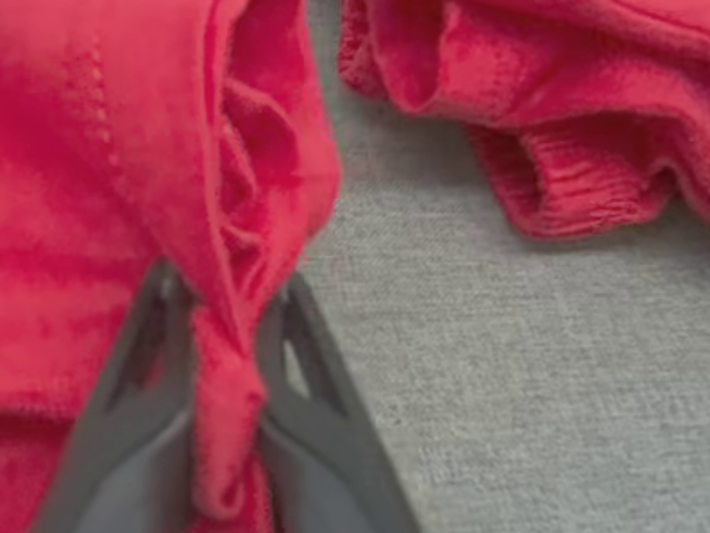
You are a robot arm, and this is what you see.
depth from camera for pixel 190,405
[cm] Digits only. 8
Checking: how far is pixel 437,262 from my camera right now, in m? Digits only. 0.18
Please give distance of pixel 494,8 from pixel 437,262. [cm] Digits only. 5
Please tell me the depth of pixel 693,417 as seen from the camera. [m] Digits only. 0.18
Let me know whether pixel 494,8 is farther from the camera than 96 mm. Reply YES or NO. YES
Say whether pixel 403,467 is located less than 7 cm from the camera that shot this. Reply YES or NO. NO
